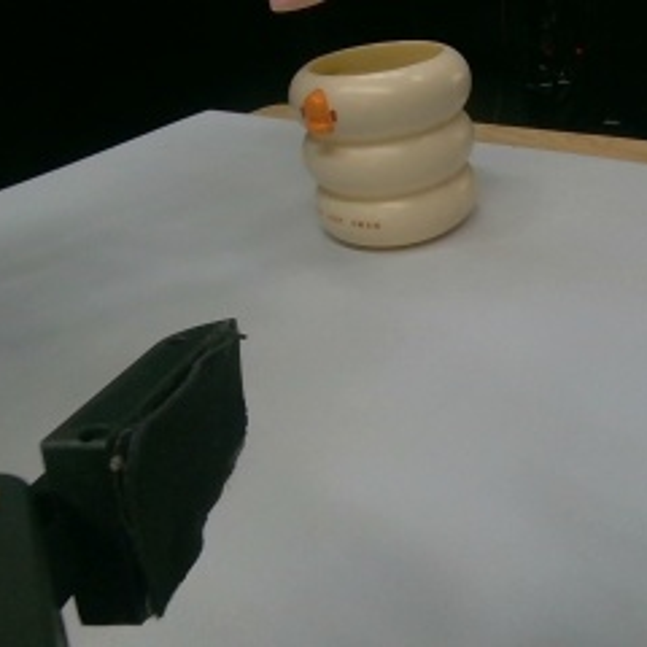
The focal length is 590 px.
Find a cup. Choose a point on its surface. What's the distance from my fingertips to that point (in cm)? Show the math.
Where the fingertips would meet: pixel (460, 357), depth ≈ 11.2 cm
Cup: pixel (378, 95), depth ≈ 29.5 cm
Ahead = object depth - fingertip depth = 29.5 - 11.2 = 18.3 cm
Right of the fingertips ≈ -2.7 cm
Down from the fingertips ≈ -12.1 cm
Straight-line distance = √(ahead² + right² + down²) = √(18.3² + (-2.7)² + (-12.1)²) = 22.1 cm
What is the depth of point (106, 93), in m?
0.81
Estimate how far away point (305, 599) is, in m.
0.18
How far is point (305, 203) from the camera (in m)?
0.42
